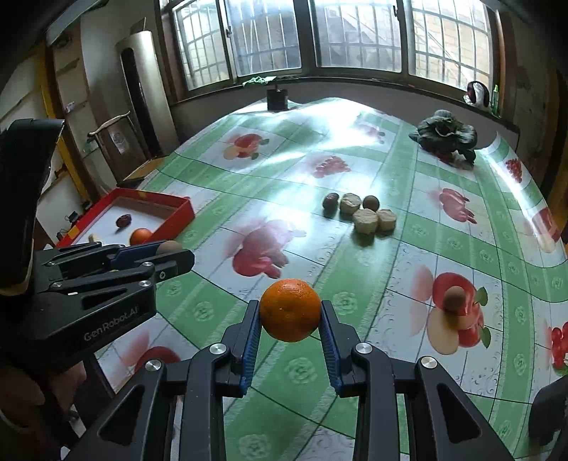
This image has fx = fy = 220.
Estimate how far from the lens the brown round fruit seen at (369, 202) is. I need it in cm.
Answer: 24.2 cm, roughly.
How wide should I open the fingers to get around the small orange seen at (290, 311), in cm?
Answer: I'd put it at 3.1 cm.
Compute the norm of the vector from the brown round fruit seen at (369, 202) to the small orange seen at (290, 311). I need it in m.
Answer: 0.191 m
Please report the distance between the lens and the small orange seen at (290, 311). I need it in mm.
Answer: Close to 103 mm.
